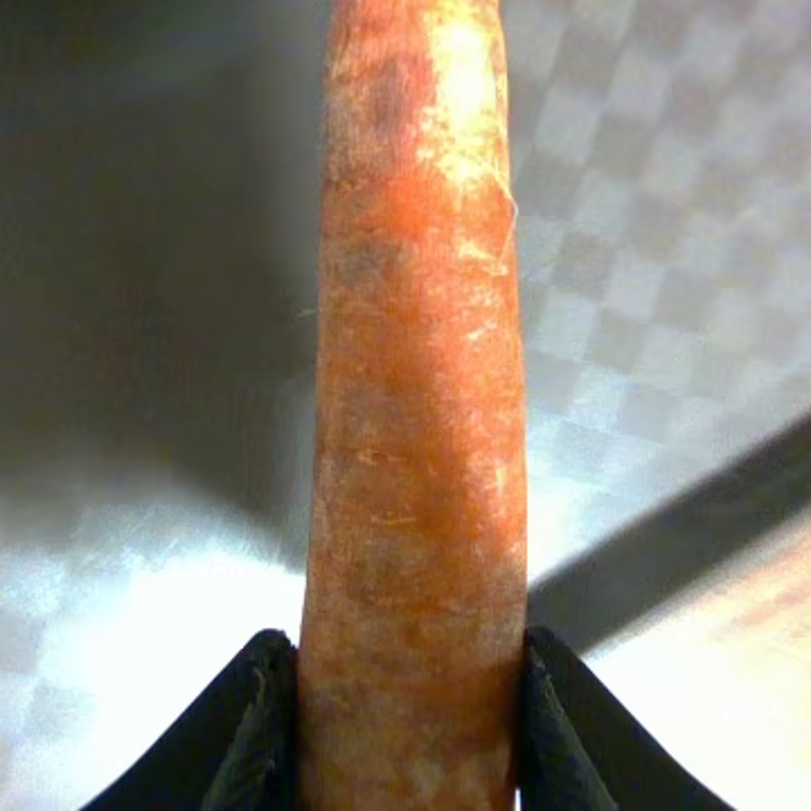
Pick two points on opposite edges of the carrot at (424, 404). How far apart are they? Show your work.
Physical size ≈ 2.2 cm
Edge pixels: (316, 404), (521, 404)
Size in the image = 521 - 316 = 205 px
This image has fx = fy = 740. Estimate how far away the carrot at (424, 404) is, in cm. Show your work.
Distance = focal length · physical size / size in the image = 740 · 2.2 / 205 = 7.9 cm
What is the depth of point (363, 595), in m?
0.074
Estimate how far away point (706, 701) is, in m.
0.177
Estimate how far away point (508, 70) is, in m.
0.138
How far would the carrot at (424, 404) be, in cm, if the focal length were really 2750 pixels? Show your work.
Distance = focal length · physical size / size in the image = 2750 · 2.2 / 205 = 29.5 cm
